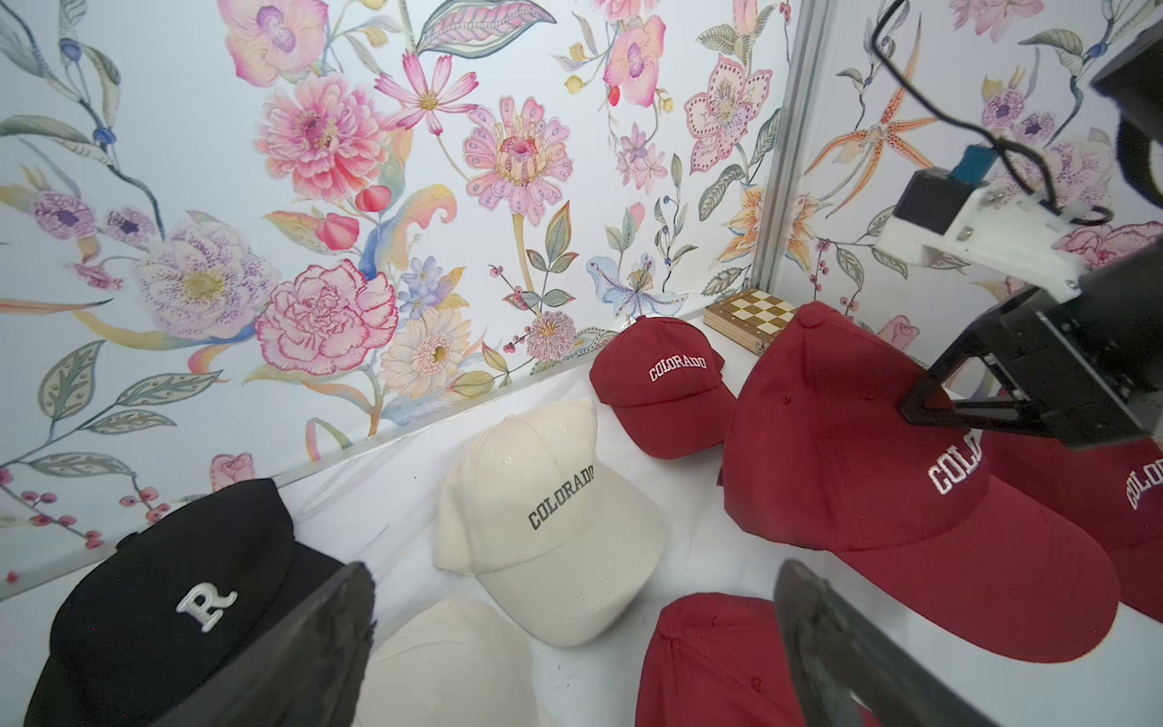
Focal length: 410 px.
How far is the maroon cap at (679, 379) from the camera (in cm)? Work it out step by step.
True span: about 16.1 cm
Opposite edges: (623, 426), (715, 351)
Apparent span = sqrt((715 - 623)^2 + (426 - 351)^2) = 119 px
Depth = focal length * true span / apparent span = 410 * 16.1 / 119 = 55.5 cm
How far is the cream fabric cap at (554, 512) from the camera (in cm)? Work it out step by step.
True span: about 20.3 cm
Opposite edges: (466, 449), (646, 579)
Apparent span = sqrt((646 - 466)^2 + (579 - 449)^2) = 222 px
Depth = focal length * true span / apparent span = 410 * 20.3 / 222 = 37.5 cm
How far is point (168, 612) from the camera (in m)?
0.32
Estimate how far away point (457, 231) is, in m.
0.53
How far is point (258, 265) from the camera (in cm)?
44.1
